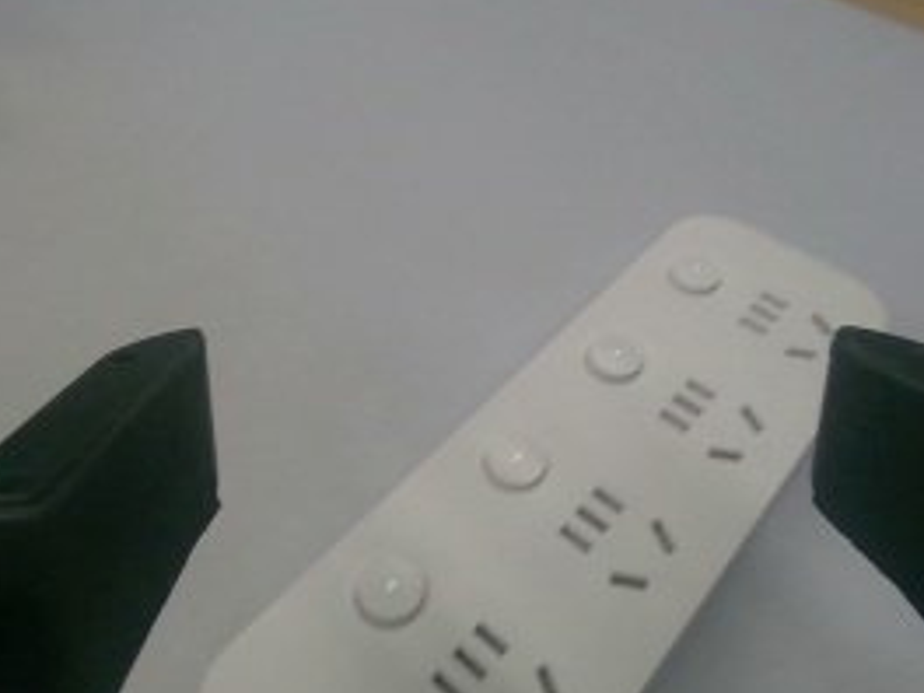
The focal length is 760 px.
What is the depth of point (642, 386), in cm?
19.4
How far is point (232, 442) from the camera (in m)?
0.221
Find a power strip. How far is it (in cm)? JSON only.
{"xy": [488, 617], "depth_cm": 15.5}
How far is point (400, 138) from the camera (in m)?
0.320
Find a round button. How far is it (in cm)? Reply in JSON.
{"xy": [390, 589], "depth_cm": 15.7}
